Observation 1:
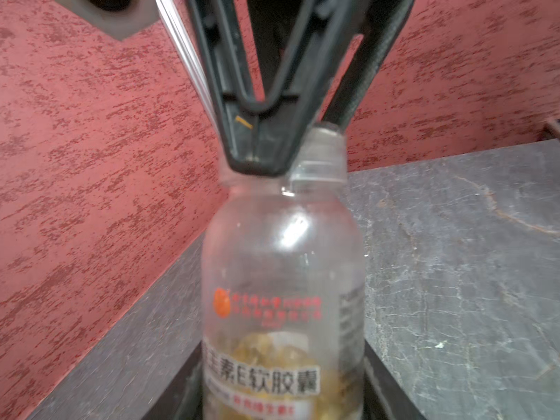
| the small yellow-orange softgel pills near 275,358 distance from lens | 5 cm |
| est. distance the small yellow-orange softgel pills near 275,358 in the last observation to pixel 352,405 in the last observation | 3 cm |
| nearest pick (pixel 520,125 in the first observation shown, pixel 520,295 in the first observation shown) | pixel 520,295 in the first observation shown |
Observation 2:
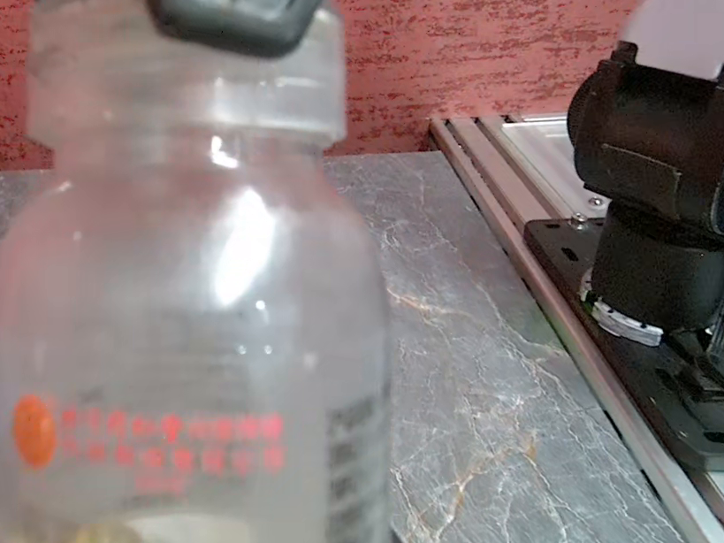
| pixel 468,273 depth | 46 cm |
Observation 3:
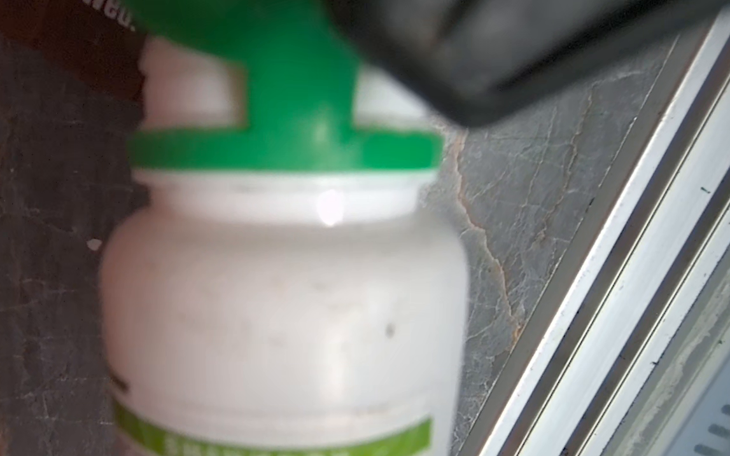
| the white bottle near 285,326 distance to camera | 4 cm |
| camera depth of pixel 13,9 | 10 cm |
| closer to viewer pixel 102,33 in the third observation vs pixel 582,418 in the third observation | pixel 102,33 in the third observation |
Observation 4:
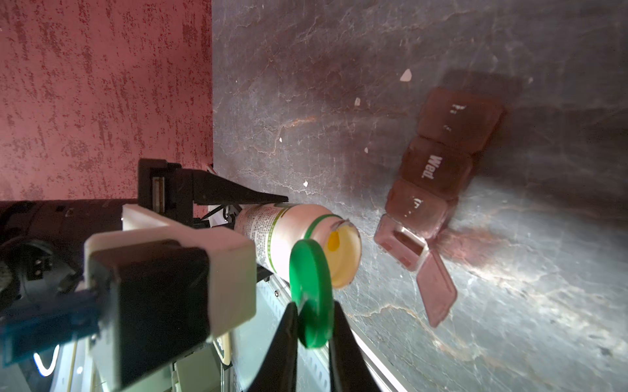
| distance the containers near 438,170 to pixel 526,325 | 10 cm |
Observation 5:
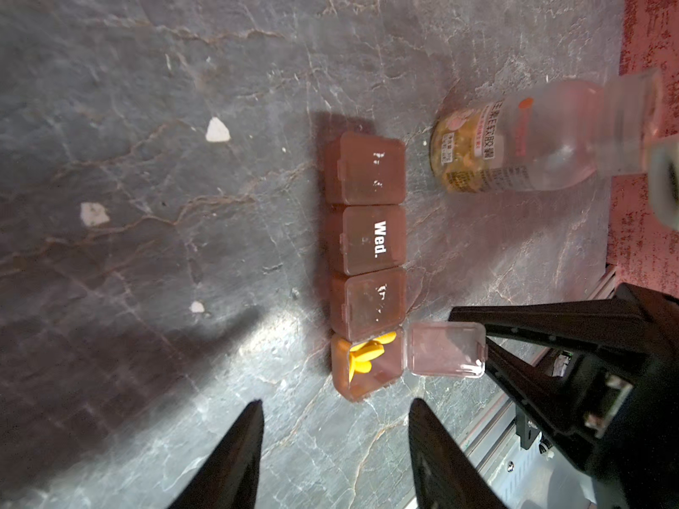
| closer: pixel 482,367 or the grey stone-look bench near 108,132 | the grey stone-look bench near 108,132 |
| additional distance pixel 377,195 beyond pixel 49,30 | 5 cm |
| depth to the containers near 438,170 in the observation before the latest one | 14 cm |
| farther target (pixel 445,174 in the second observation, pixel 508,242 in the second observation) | pixel 445,174 in the second observation |
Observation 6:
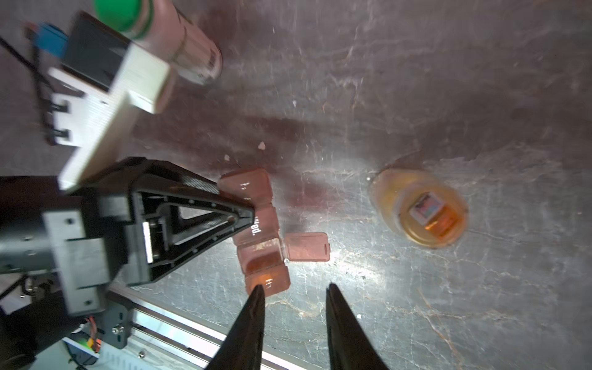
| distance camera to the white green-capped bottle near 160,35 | 17 cm |
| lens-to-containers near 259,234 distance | 18 cm |
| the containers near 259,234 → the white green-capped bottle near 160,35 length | 17 cm |
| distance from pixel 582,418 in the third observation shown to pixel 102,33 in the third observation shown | 24 cm |
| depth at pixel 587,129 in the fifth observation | 13 cm |
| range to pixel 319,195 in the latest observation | 24 cm |
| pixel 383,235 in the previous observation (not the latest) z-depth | 13 cm |
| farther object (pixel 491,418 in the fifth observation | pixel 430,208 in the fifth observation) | pixel 491,418 in the fifth observation |
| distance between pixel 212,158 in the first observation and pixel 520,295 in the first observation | 70 cm |
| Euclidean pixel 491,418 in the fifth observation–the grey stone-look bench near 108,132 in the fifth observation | 34 cm |
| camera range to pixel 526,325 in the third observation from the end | 13 cm |
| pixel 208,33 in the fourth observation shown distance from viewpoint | 55 cm |
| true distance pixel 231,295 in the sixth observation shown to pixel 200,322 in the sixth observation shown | 7 cm |
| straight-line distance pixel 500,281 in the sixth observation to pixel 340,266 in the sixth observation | 15 cm |
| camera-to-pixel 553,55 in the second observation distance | 67 cm |
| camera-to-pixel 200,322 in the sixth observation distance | 29 cm |
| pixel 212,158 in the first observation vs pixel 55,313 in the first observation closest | pixel 55,313 in the first observation |
